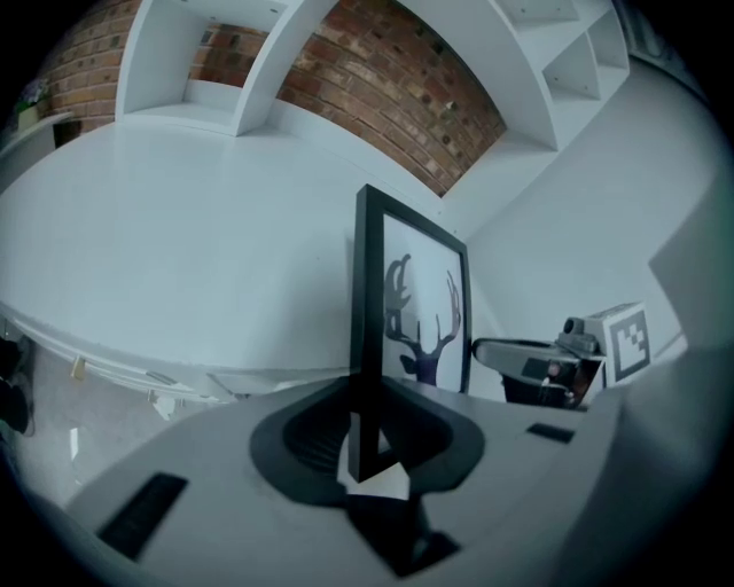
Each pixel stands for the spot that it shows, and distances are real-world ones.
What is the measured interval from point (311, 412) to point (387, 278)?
97 mm

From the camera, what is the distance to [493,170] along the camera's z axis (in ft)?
1.528

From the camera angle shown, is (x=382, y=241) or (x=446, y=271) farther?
(x=446, y=271)

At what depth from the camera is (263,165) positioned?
0.210 metres

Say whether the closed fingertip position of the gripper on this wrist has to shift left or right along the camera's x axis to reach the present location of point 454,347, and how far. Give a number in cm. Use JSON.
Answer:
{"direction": "right", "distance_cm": 8.1}

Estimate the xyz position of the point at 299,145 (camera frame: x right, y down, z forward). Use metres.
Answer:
(-0.161, -0.367, 0.330)

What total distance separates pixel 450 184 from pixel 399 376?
0.891 metres

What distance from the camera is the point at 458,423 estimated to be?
53 millimetres

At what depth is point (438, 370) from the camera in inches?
5.69

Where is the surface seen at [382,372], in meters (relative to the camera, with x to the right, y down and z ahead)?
(0.012, 0.055, 0.117)

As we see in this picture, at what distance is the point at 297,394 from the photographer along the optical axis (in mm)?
78

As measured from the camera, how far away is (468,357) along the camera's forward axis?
0.559 feet

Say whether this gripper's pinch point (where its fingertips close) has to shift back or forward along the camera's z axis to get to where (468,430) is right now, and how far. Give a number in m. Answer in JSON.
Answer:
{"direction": "back", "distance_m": 0.062}

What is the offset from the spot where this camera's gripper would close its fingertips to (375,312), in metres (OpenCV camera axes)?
(-0.001, -0.041, 0.007)

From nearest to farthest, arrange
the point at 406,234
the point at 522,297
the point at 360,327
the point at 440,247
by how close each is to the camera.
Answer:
1. the point at 360,327
2. the point at 406,234
3. the point at 440,247
4. the point at 522,297

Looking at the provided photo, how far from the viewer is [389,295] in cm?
12.6

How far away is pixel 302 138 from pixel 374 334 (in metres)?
0.567

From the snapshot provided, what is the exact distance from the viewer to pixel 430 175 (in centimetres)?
64.2

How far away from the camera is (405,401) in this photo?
83 millimetres

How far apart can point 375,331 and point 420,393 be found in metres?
0.048

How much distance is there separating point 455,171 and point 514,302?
611 millimetres

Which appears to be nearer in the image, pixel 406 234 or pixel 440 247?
pixel 406 234

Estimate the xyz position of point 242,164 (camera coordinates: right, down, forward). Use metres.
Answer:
(-0.180, -0.190, 0.185)

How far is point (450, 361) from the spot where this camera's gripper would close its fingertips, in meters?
0.087

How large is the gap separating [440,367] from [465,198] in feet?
2.248

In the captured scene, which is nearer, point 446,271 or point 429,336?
point 429,336

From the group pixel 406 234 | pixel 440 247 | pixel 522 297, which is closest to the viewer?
pixel 406 234
